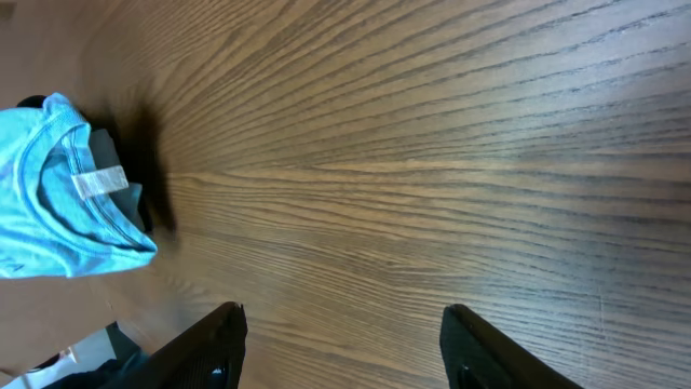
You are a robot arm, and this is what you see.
How far must the arm move sideways so the gripper is aligned with the T-shirt at [70, 237]?
Around 11.8 inches to the left.
Horizontal alignment with the small white tag at [104, 182] requires moving which way, left or right?
Left, as far as I can tell.
how far do I still have to push forward to be even with the T-shirt at [70, 237]
Estimated 9.9 inches.
How much farther forward along the approach axis is the small white tag at [104, 182] than the fingertips?
About 11.5 inches.
